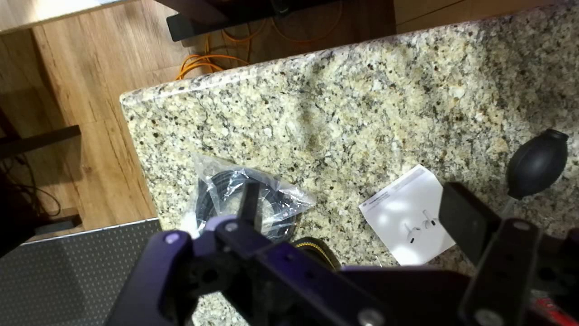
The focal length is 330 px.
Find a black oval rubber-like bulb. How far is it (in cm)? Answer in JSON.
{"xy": [538, 164], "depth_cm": 39.8}
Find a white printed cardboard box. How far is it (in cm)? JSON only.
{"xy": [393, 213], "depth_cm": 41.3}
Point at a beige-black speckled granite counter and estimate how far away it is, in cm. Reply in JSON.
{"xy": [344, 122], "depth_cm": 42.8}
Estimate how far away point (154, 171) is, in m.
0.441
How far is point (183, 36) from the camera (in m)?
1.145
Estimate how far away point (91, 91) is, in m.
1.268
